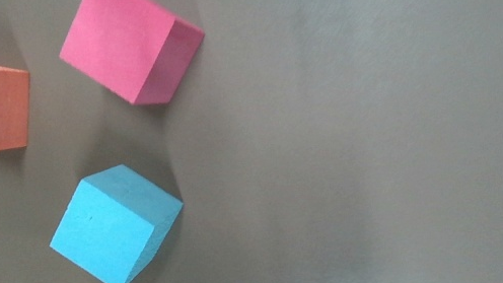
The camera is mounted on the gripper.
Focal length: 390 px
1. camera to the pink block at (137, 49) distance pls
Report lengths in centimetres. Answer in JSON.
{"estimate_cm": 24.2}
2. width of the pink block at (137, 49)? Report lengths in centimetres. Answer in JSON.
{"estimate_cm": 8.0}
3. Report the depth value at the light blue block at (119, 217). Report lengths in centimetres. Answer in JSON.
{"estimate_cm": 26.7}
